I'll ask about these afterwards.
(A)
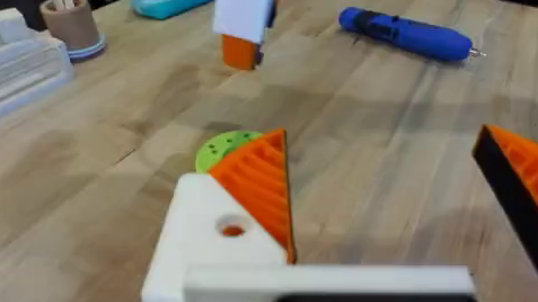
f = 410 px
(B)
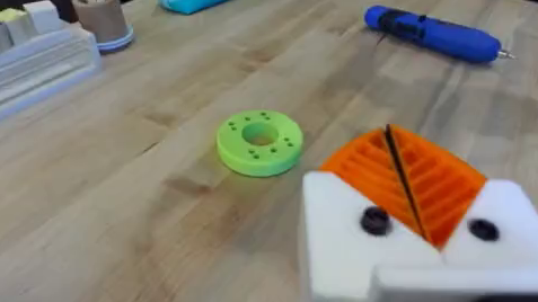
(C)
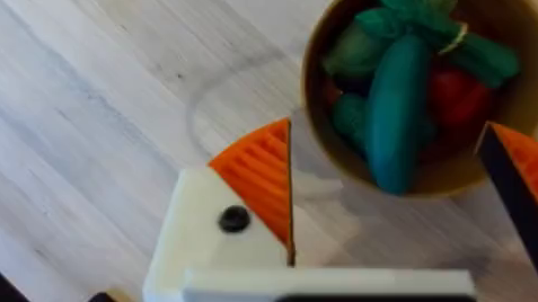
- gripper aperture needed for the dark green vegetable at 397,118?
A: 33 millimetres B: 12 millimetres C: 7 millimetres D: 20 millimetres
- A
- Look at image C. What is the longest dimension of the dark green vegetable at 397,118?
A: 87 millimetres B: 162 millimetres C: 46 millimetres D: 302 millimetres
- A
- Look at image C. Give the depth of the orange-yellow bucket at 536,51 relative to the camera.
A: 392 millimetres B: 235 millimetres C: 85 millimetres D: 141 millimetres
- B
